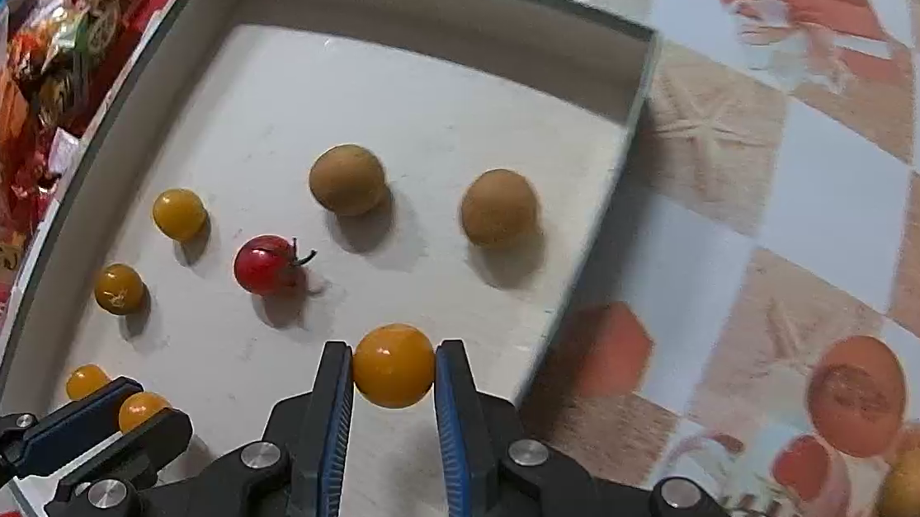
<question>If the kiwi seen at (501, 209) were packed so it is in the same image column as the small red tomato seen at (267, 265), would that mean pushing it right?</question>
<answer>no</answer>
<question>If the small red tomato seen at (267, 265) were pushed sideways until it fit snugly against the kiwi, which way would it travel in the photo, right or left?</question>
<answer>right</answer>
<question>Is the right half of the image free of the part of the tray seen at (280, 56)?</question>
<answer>yes</answer>
